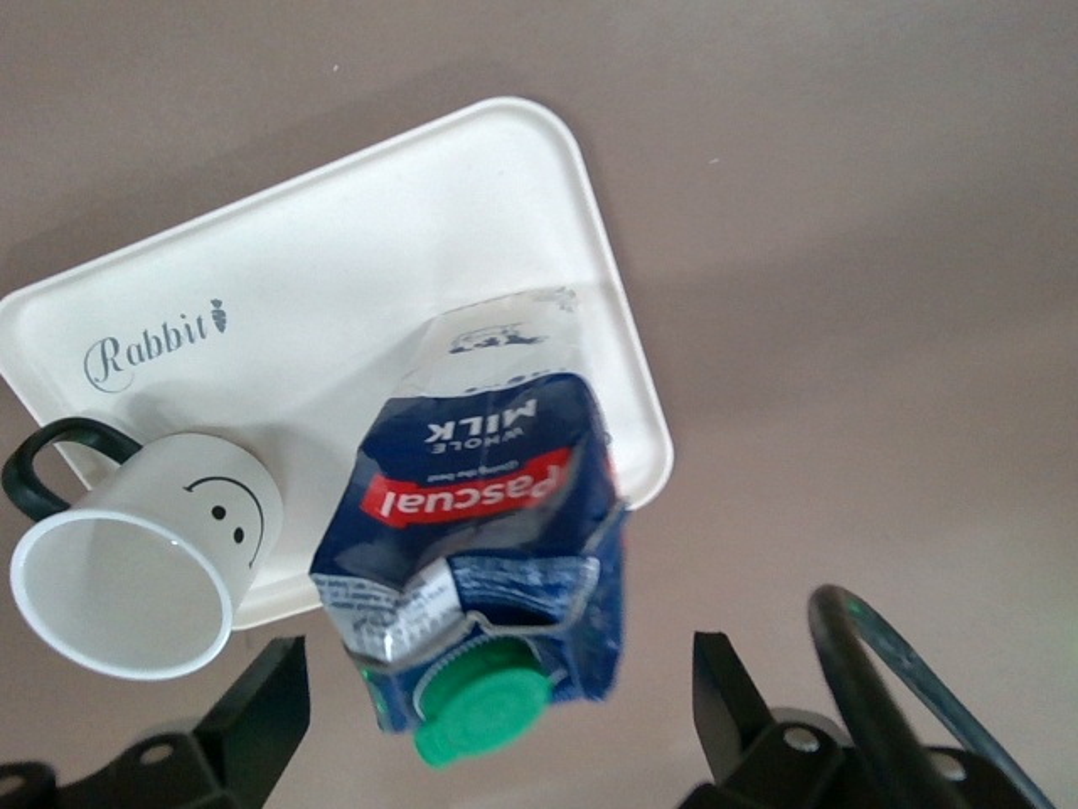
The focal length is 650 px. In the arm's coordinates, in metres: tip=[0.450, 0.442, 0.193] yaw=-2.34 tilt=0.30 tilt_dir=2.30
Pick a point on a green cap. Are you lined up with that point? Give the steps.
Green cap: at (489, 695)
Going straight down, the gripper lands at: (499, 644)
Gap right in the picture ≈ -0.001 m
Gap up in the picture ≈ 0.007 m, ignoring height (the point only appears below the landing spot because of the viewpoint)
Picture right, in the arm's axes = (cos(yaw), sin(yaw)) = (cos(-2.34), sin(-2.34)) = (-0.696, -0.718)
Picture up, in the arm's axes = (-sin(yaw), cos(yaw)) = (0.718, -0.696)
Move = gap right × picture right + gap up × picture up = -0.001 × (-0.696, -0.718) + 0.007 × (0.718, -0.696) = (0.006, -0.004) m
Goal = tip + move = (0.450, 0.442) + (0.006, -0.004) = (0.456, 0.438) m
Length of the move = √(0.006² + (-0.004)²) = 0.007 m
Lined up (within 0.02 m)? 0.007 < 0.02, so yes
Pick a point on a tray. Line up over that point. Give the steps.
Tray: at (260, 324)
Going straight down, the gripper lands at: (499, 644)
Gap right in the picture ≈ -0.131 m
Gap up in the picture ≈ 0.030 m
Picture right, in the arm's axes = (cos(yaw), sin(yaw)) = (cos(-2.34), sin(-2.34)) = (-0.696, -0.718)
Picture up, in the arm's axes = (-sin(yaw), cos(yaw)) = (0.718, -0.696)
Move = gap right × picture right + gap up × picture up = -0.131 × (-0.696, -0.718) + 0.030 × (0.718, -0.696) = (0.113, 0.073) m
Goal = tip + move = (0.450, 0.442) + (0.113, 0.073) = (0.563, 0.515) m
Length of the move = √(0.113² + 0.073²) = 0.135 m
Lined up before moving (within 0.02 m)? 0.135 ≥ 0.02, so no
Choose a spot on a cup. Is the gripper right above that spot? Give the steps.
Cup: at (132, 577)
Going straight down, the gripper lands at: (499, 644)
Gap right in the picture ≈ -0.192 m
Gap up in the picture ≈ -0.079 m, ignoring height (the point only appears above the landing spot because of the viewpoint)
Picture right, in the arm's axes = (cos(yaw), sin(yaw)) = (cos(-2.34), sin(-2.34)) = (-0.696, -0.718)
Picture up, in the arm's axes = (-sin(yaw), cos(yaw)) = (0.718, -0.696)
Move = gap right × picture right + gap up × picture up = -0.192 × (-0.696, -0.718) + (-0.079) × (0.718, -0.696) = (0.077, 0.193) m
Goal = tip + move = (0.450, 0.442) + (0.077, 0.193) = (0.527, 0.635) m
Length of the move = √(0.077² + 0.193²) = 0.208 m
Lined up (within 0.02 m)? 0.208 ≥ 0.02, so no
